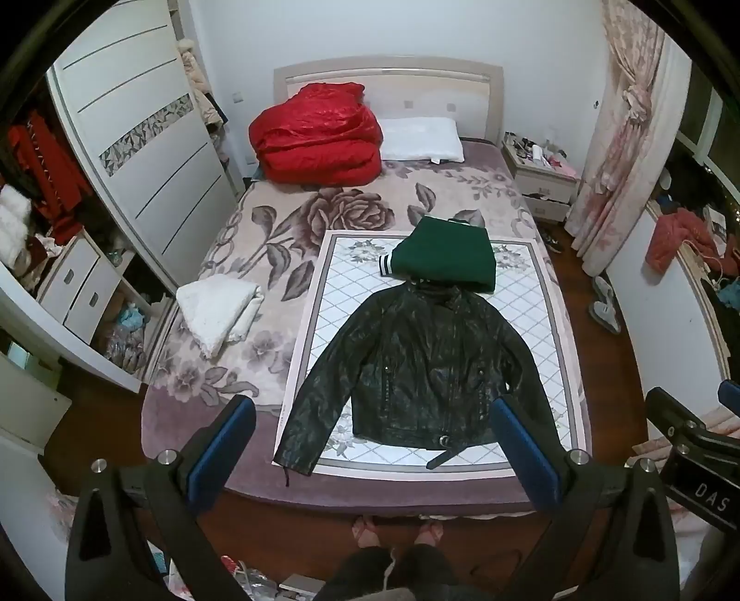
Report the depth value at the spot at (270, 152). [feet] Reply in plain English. The scene depth at the spot at (270, 152) is 3.8 ft.
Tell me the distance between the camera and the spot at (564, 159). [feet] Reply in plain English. The range from the camera to the spot at (564, 159) is 4.7 ft.
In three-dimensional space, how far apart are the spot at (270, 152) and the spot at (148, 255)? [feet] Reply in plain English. The estimated distance from the spot at (148, 255) to the spot at (270, 152) is 3.1 ft.
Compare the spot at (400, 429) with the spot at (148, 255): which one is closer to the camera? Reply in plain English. In this photo, of the spot at (400, 429) and the spot at (148, 255), the one closer to the camera is the spot at (400, 429).
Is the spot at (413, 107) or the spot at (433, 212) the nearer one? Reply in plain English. From the camera's viewpoint, the closer of the spot at (413, 107) and the spot at (433, 212) is the spot at (433, 212).
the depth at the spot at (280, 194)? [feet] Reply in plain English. The spot at (280, 194) appears at a camera distance of 4.4 ft.
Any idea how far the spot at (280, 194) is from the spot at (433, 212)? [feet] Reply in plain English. A straight line from the spot at (280, 194) to the spot at (433, 212) would be 2.6 ft long.
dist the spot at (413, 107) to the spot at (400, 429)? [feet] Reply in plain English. The actual distance between the spot at (413, 107) and the spot at (400, 429) is close to 5.9 ft.
